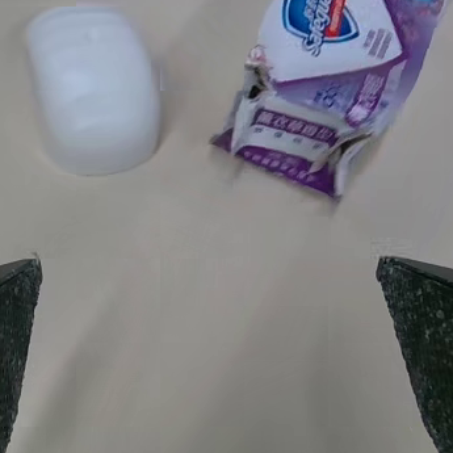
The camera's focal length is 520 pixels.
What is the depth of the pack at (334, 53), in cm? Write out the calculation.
Real size ≈ 4.6 cm
Edges: (264, 18), (409, 91)
Size in the image = √((409 − 264)² + (91 − 18)²) = 162 px
Distance = focal length × real size / size in the image = 520 × 4.6 / 162 = 14.8 cm
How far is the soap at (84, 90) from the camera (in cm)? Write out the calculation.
Real size ≈ 3.9 cm
Edges: (36, 100), (157, 76)
Size in the image = √((157 − 36)² + (100 − 76)²) = 123 px
Distance = focal length × real size / size in the image = 520 × 3.9 / 123 = 16.5 cm
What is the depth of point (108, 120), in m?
0.154
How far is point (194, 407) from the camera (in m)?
0.125
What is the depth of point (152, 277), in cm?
14.5
